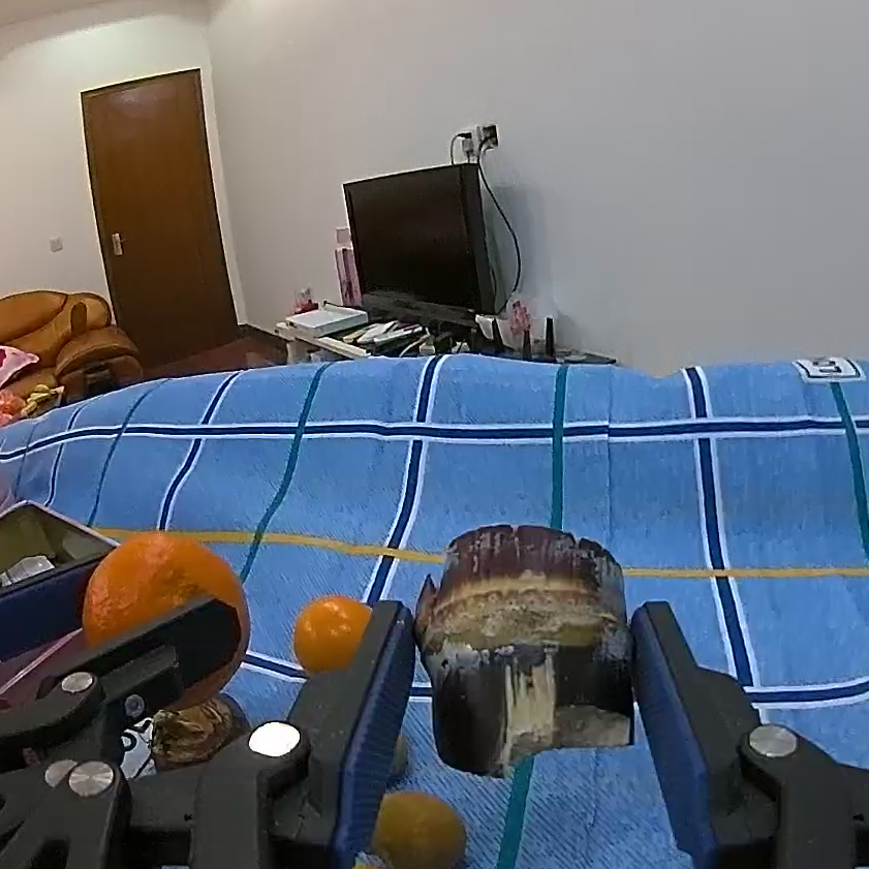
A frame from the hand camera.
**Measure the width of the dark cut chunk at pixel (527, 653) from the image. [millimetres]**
37 millimeters.

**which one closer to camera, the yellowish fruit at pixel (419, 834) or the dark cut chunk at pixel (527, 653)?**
The dark cut chunk.

